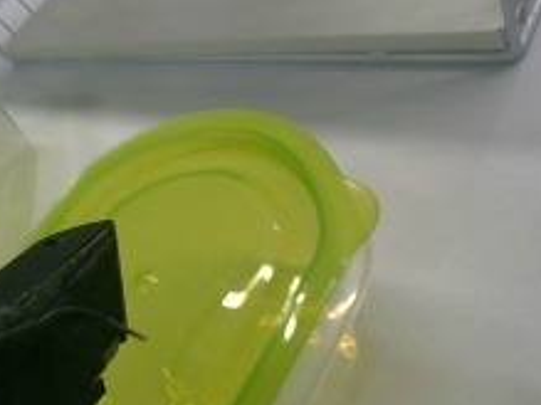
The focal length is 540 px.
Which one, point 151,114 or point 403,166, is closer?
point 403,166

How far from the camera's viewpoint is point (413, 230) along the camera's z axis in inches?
6.94

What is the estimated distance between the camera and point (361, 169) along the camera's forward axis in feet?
0.665

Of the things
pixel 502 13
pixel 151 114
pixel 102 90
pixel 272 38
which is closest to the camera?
pixel 502 13

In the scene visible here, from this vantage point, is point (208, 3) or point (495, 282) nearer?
point (495, 282)

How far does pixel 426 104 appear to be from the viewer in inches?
8.11

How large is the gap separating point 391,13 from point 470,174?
87mm

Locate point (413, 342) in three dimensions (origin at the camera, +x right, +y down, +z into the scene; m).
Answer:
(0.043, 0.041, 0.155)

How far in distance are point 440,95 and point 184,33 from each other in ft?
0.524

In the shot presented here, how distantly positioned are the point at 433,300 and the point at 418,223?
0.029 meters

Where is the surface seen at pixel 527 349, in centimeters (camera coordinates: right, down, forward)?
(7.0, 4.0, 13.8)

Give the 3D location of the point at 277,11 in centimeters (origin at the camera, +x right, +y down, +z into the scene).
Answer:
(0.5, -9.6, 27.1)

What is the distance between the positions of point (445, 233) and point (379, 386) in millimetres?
53

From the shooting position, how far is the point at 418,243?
0.173 m

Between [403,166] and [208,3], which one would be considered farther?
[208,3]

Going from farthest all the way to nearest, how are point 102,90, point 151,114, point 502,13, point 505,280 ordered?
point 102,90, point 151,114, point 502,13, point 505,280

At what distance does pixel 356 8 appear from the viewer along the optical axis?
239mm

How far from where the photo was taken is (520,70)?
0.193 metres

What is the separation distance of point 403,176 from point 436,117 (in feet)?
0.094

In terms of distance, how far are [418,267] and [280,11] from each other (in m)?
0.160

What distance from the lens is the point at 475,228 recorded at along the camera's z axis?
165mm

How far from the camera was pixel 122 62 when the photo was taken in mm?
353

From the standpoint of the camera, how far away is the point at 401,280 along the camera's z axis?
6.63 inches
